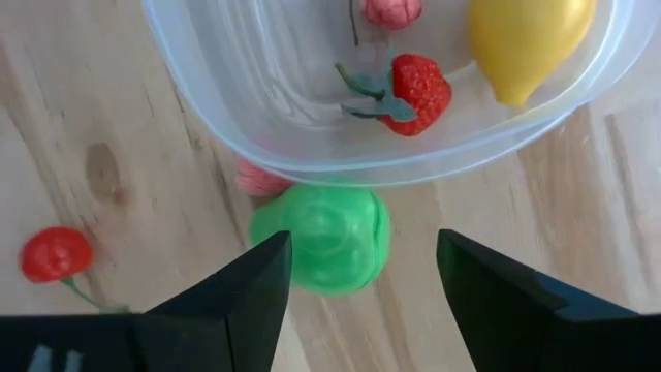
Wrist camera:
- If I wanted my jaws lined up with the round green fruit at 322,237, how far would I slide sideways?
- Estimate: 1.6 centimetres to the left.
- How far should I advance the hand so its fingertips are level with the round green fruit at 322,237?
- 0.9 centimetres or so.
